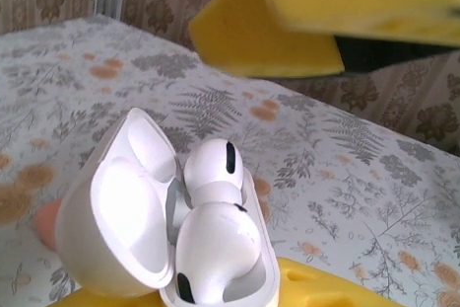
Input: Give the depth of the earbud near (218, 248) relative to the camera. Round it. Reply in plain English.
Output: Approximately 6 cm.
